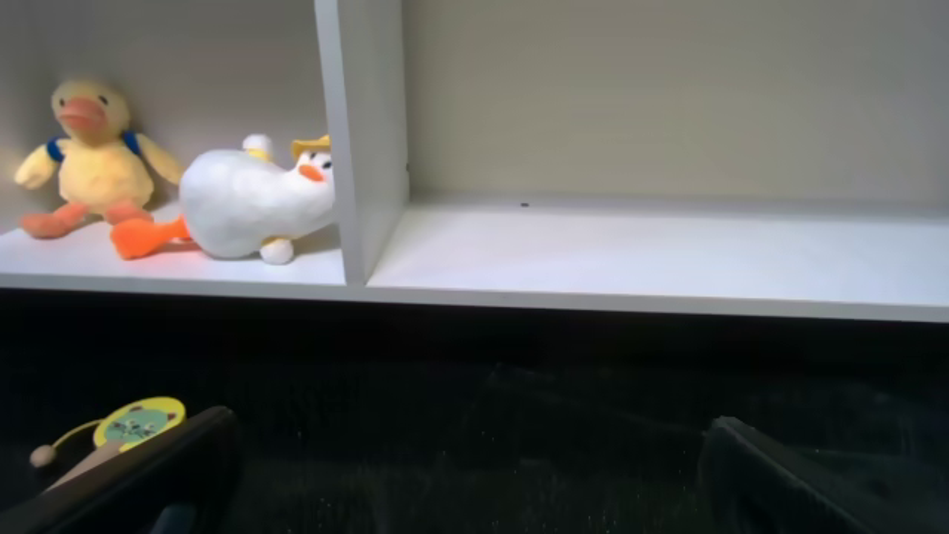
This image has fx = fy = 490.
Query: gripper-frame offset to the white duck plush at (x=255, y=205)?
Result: left 15.7 cm; down 4.7 cm; forward 24.6 cm
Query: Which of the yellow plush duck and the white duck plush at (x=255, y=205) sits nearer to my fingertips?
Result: white duck plush
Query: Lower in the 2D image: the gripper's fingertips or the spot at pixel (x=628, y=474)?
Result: the spot at pixel (x=628, y=474)
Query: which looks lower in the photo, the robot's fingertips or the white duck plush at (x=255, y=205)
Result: the robot's fingertips
